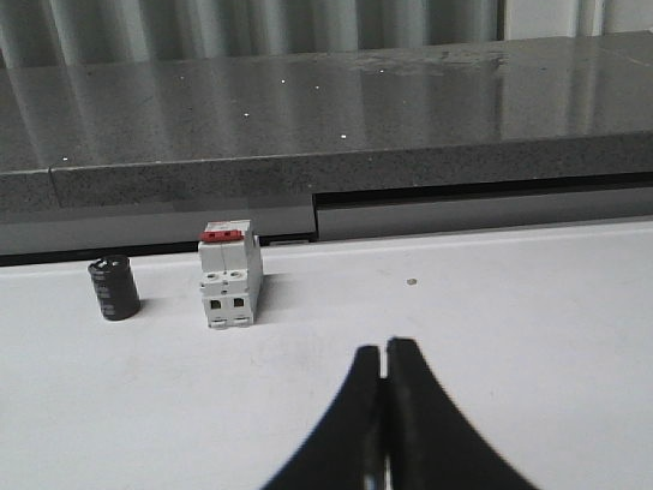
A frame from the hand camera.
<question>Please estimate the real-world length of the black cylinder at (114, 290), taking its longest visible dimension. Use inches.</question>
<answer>Approx. 2.1 in.</answer>
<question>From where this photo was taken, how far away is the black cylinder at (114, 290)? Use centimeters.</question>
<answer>Approx. 47.4 cm.</answer>
